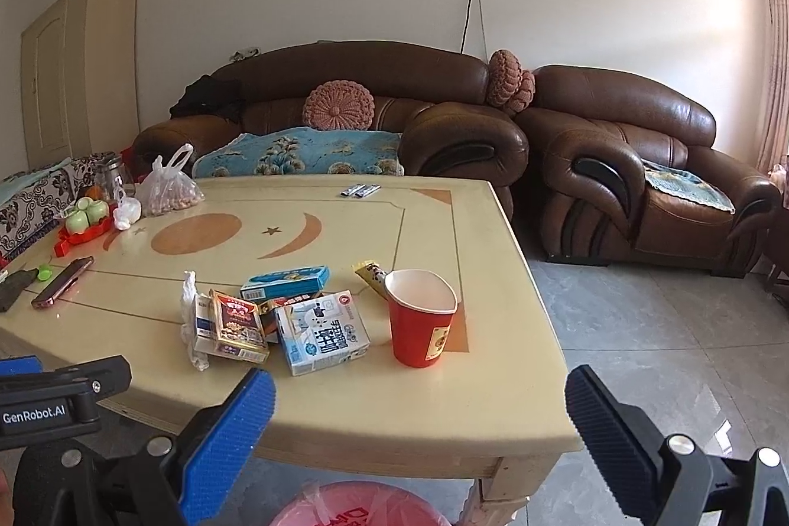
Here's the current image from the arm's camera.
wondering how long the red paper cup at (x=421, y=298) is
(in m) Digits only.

0.100

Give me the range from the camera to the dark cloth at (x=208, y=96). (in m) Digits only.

1.598

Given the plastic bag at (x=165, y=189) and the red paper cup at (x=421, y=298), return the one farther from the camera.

plastic bag

